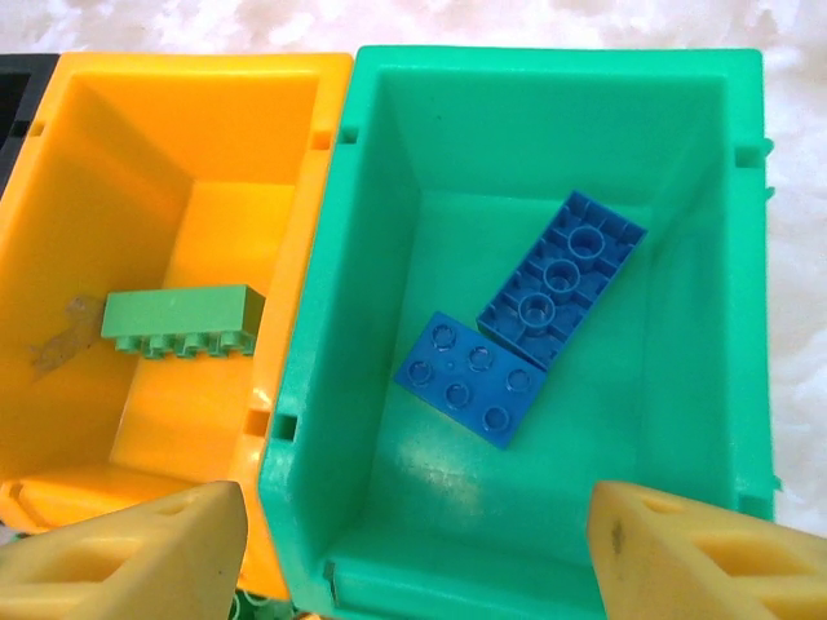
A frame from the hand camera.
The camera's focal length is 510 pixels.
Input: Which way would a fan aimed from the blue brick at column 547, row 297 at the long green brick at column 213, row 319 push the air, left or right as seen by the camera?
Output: left
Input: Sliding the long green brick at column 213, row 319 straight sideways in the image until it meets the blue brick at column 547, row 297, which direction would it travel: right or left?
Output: right
